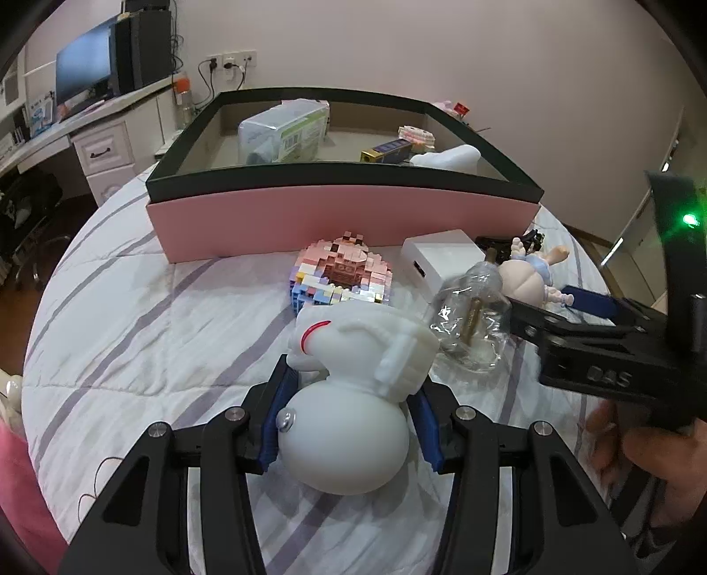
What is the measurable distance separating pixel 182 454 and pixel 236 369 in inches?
2.23

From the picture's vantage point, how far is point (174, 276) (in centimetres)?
14.1

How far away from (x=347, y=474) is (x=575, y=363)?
9.6 cm

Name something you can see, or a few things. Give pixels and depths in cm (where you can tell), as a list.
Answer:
- clear bottle (473, 319)
- pink block model (340, 274): 13.7 cm
- small white box (442, 261): 15.2 cm
- monitor (84, 66)

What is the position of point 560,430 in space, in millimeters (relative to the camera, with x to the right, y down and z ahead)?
(129, 84, 110)

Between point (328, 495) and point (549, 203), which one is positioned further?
point (549, 203)

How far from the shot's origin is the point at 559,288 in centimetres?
18.4

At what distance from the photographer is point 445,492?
90mm

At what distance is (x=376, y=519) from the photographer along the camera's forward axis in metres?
0.081

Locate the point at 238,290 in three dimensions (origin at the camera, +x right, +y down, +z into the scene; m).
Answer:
(-0.060, 0.000, 0.142)

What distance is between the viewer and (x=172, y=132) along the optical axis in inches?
35.09

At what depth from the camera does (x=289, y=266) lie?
0.158 meters

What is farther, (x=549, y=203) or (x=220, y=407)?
(x=549, y=203)

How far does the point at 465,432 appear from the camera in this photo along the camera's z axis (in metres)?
0.068

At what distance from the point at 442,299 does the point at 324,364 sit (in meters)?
0.083

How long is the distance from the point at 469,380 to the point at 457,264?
68mm

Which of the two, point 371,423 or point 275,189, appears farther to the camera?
point 275,189

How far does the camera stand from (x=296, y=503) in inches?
3.24
